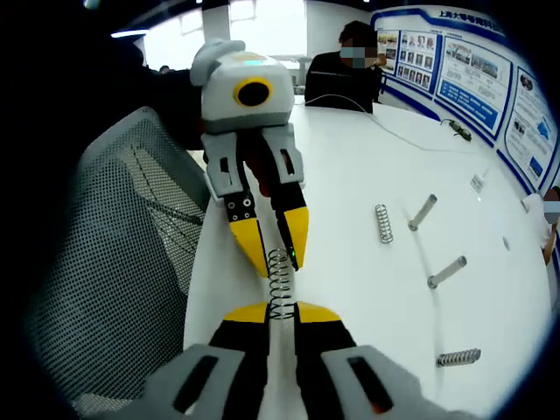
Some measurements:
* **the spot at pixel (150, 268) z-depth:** 153 millimetres.
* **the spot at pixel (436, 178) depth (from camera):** 281 millimetres.
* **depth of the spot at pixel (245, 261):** 186 millimetres.
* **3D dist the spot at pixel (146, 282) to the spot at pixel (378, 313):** 234 millimetres.
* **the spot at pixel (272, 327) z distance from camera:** 143 millimetres.
